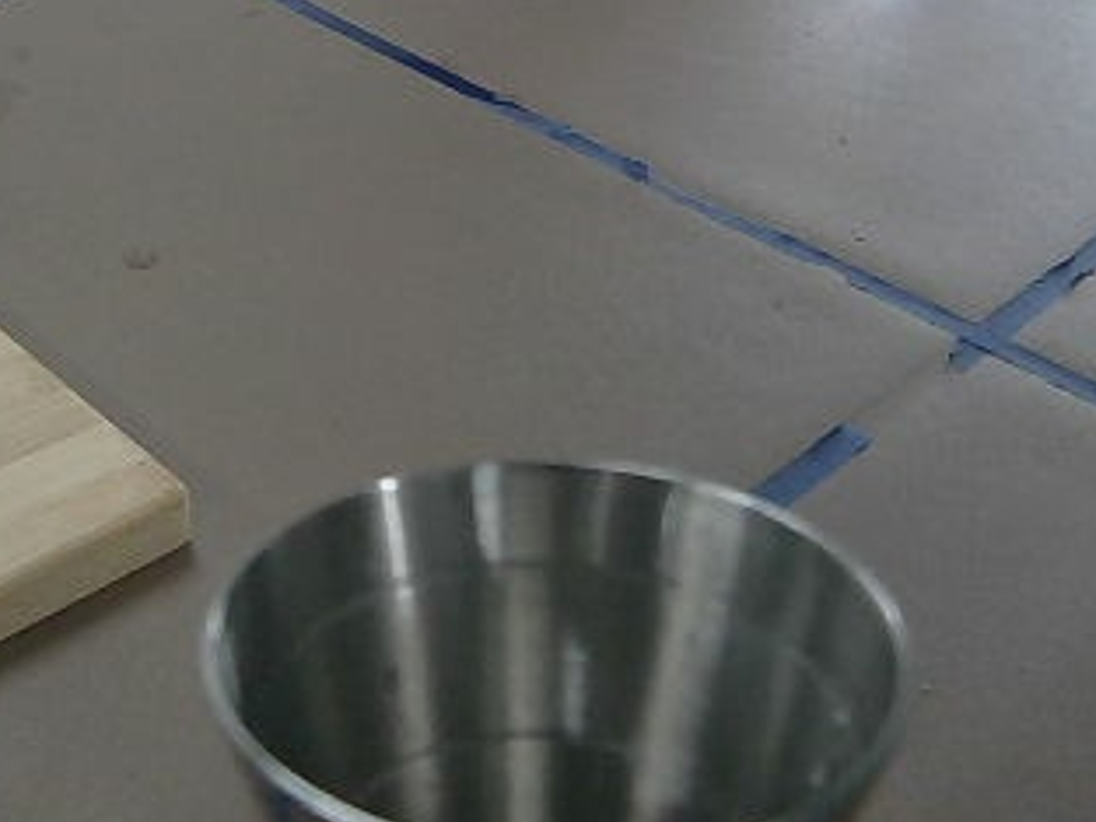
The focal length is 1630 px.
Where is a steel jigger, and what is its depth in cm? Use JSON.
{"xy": [562, 722], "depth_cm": 13.8}
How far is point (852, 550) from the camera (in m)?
0.414
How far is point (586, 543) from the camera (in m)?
0.136
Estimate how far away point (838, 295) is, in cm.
51.6
